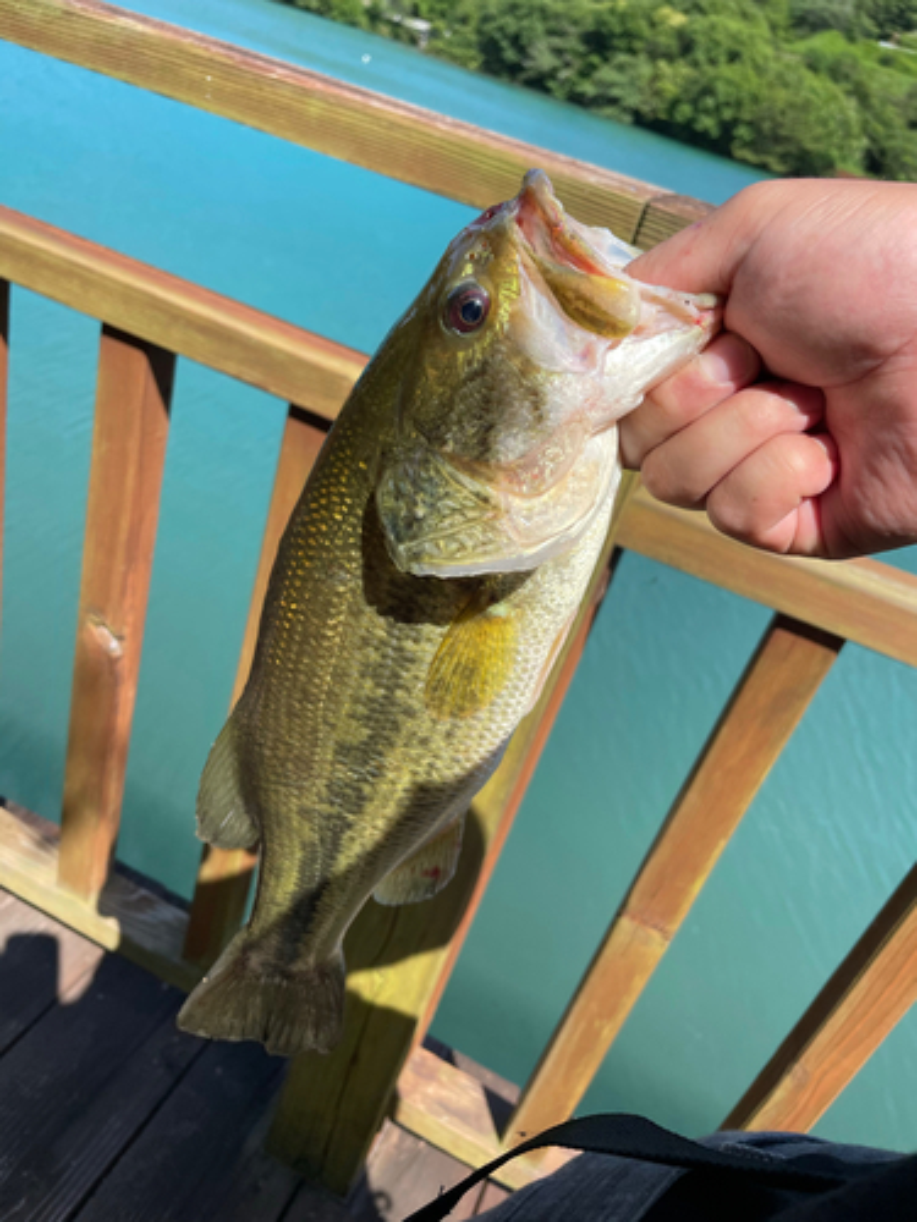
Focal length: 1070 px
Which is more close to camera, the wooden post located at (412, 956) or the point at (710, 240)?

The point at (710, 240).

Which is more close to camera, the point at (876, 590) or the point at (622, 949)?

The point at (876, 590).

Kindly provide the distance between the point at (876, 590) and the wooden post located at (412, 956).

Roughly 497 millimeters.

